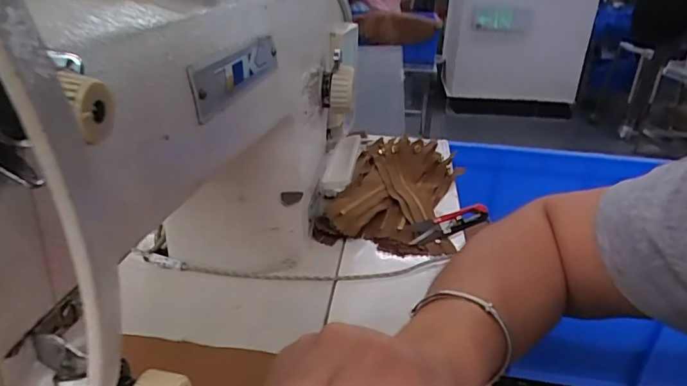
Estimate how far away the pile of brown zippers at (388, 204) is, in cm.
54.2
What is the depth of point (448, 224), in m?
0.474
